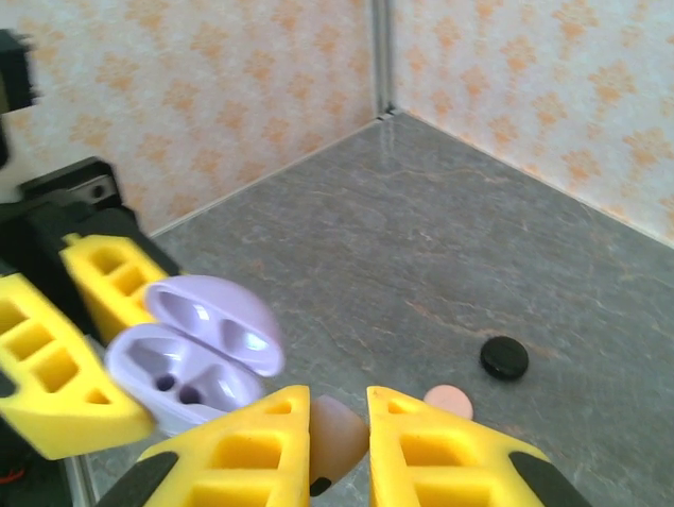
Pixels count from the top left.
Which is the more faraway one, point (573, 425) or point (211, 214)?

Point (211, 214)

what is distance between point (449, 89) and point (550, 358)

Approx. 511 mm

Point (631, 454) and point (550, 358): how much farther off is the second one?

Approx. 72 mm

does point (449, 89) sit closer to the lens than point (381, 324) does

No

